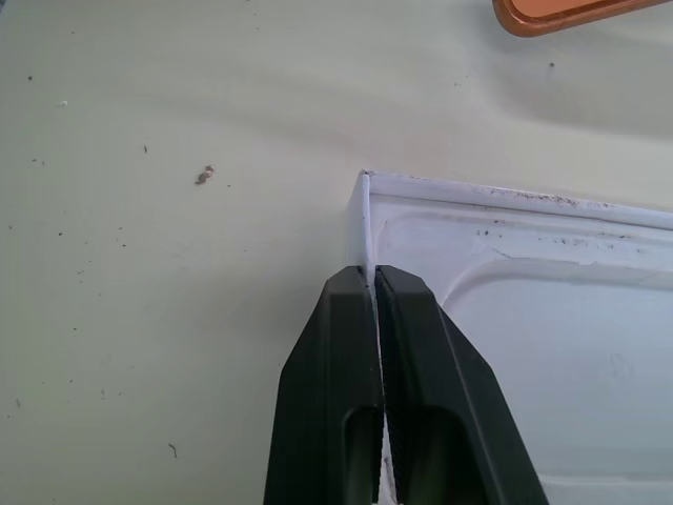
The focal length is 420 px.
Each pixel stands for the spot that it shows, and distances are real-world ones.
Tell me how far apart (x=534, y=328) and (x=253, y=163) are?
0.09m

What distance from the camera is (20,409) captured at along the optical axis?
9.4 cm

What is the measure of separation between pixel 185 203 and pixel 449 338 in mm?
85

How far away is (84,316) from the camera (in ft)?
0.34

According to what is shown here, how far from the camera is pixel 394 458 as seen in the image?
68 millimetres

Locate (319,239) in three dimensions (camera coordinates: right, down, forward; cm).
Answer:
(-0.3, -0.4, 11.6)

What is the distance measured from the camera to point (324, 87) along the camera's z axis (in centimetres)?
14.3

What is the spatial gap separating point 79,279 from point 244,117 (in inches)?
2.69

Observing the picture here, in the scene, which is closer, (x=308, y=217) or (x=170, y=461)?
(x=170, y=461)

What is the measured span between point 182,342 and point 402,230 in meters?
0.06

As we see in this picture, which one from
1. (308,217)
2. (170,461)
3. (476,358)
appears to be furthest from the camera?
(308,217)

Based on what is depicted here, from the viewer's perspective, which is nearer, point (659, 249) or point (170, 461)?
point (170, 461)

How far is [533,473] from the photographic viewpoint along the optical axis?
54 millimetres

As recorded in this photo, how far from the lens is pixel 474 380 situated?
0.06 m

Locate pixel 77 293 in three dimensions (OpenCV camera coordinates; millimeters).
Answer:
(-65, 11, 106)

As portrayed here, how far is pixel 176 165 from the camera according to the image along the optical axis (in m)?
0.12

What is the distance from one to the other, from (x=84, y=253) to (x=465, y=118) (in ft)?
0.42

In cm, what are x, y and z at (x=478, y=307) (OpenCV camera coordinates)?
(4.0, 1.5, 11.1)

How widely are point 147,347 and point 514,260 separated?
100 millimetres

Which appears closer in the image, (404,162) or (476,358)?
(476,358)

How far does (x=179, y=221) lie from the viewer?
0.12 m

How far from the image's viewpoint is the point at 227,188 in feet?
0.40

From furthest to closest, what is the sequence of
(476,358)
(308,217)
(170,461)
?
1. (308,217)
2. (170,461)
3. (476,358)
